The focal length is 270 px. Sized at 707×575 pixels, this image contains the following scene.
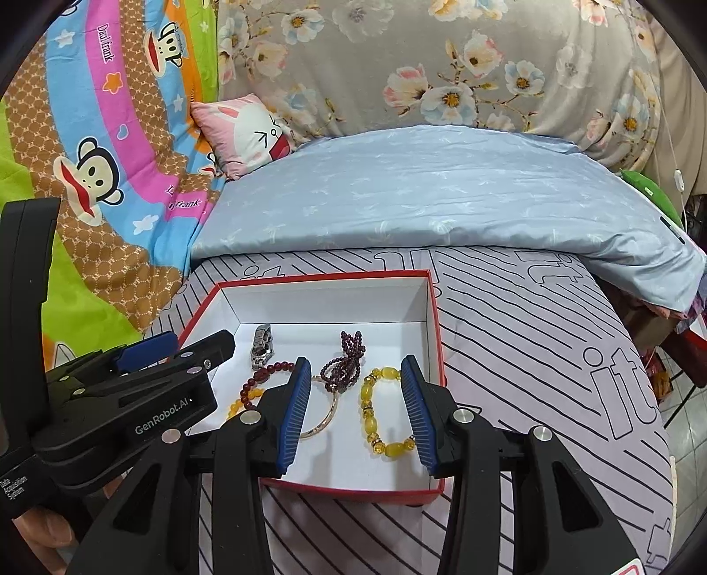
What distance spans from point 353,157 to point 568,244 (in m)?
0.629

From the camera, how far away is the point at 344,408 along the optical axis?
0.219 meters

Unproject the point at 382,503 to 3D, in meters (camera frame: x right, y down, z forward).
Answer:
(0.019, 0.144, 0.153)

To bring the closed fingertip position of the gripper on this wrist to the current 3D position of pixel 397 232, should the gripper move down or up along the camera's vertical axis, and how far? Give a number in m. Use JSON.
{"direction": "up", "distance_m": 0.127}

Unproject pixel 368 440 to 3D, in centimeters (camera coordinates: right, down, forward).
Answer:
(1.0, 10.9, 19.0)

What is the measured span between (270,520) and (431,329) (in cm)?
20.4

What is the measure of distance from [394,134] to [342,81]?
0.303 meters

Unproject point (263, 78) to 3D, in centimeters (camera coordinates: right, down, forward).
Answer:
(-37.5, -89.9, 81.1)

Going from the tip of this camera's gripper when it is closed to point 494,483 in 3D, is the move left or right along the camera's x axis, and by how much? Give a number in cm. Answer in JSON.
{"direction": "right", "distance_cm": 3.2}

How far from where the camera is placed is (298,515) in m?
0.151

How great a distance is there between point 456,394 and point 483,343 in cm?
6.4

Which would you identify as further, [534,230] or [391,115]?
[391,115]

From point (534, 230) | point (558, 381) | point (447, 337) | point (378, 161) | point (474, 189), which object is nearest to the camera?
point (558, 381)

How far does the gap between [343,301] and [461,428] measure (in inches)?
8.31

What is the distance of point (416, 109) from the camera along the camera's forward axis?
34.25 inches

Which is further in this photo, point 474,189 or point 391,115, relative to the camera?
point 391,115

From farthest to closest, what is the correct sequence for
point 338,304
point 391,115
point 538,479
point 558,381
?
point 391,115
point 338,304
point 558,381
point 538,479

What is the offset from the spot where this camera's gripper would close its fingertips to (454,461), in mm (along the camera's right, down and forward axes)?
(26, 9, -67)

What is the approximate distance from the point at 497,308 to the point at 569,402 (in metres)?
0.133

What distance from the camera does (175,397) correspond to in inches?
3.25

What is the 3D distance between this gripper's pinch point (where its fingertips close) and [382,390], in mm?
109

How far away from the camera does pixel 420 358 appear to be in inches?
9.67

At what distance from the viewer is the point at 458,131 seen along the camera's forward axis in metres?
0.851

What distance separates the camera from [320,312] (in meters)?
0.287

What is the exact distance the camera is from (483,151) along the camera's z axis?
68.4 centimetres

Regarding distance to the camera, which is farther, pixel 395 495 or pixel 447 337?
pixel 447 337

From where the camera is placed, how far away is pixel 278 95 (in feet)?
2.851
